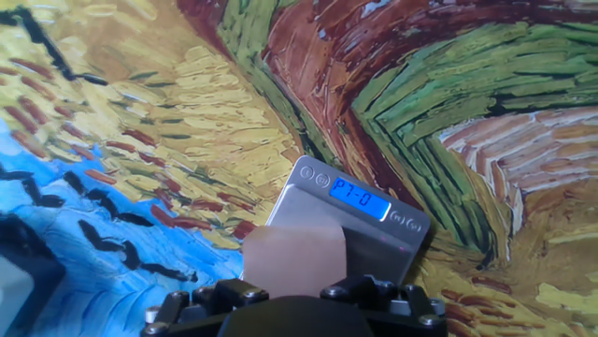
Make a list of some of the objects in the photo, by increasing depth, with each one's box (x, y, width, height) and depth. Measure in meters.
- silver digital scale: [266, 155, 164, 129], 0.297 m
- black plastic object: [0, 215, 65, 122], 0.321 m

